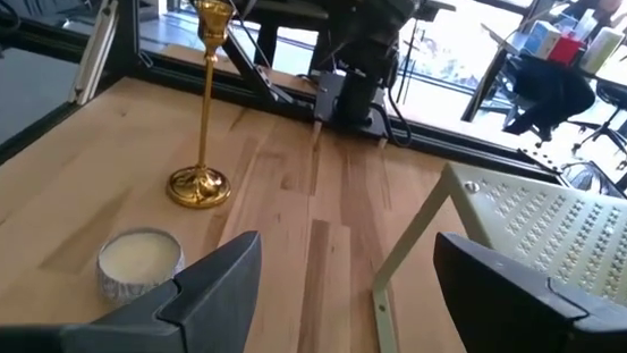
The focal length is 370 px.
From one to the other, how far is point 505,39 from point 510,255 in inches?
93.88

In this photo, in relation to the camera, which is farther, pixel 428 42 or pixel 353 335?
pixel 428 42

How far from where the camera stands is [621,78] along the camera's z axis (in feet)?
7.159

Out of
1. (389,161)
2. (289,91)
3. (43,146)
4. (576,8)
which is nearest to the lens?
(43,146)

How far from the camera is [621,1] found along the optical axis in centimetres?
196.3

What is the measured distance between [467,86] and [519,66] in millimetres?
807

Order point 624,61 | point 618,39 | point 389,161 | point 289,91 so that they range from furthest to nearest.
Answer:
point 624,61 → point 618,39 → point 289,91 → point 389,161

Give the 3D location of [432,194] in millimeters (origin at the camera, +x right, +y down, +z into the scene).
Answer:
(93, 14, 285)

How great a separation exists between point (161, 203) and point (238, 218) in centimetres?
7.8

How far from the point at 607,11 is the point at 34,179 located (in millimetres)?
2614

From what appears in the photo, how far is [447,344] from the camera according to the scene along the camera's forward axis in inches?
12.59

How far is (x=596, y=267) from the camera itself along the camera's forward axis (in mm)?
209

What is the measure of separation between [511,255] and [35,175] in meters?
0.419

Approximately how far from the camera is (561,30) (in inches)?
78.98

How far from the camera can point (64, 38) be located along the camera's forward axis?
0.580 metres

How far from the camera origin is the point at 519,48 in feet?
6.652

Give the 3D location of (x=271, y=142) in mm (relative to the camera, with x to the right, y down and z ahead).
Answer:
(-58, -48, 517)

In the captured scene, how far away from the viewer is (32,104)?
0.468 m

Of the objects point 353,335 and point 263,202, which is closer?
point 353,335

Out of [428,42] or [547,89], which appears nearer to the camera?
[547,89]

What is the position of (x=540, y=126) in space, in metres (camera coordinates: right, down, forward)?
(1.735, -0.382, 2.757)

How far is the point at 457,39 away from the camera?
305.1cm
